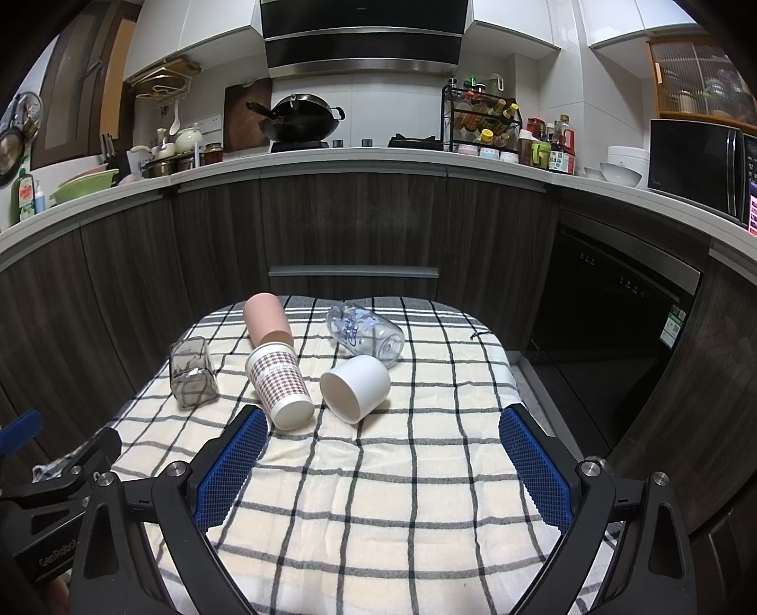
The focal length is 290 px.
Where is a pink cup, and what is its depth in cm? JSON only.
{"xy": [268, 322], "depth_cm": 41.9}
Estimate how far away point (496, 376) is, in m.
0.41
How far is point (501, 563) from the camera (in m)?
0.18
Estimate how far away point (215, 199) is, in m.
0.81
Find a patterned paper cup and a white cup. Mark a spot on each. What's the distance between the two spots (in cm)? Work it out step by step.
Patterned paper cup: at (279, 383), depth: about 30.8 cm
White cup: at (355, 388), depth: about 30.3 cm
Difference in the image plane: about 8.6 cm
Depth difference = 30.8 - 30.3 = 0.5 cm
Straight-line distance = sqrt(difference in the image plane^2 + depth difference^2) = sqrt(8.6^2 + 0.5^2) = 8.6 cm
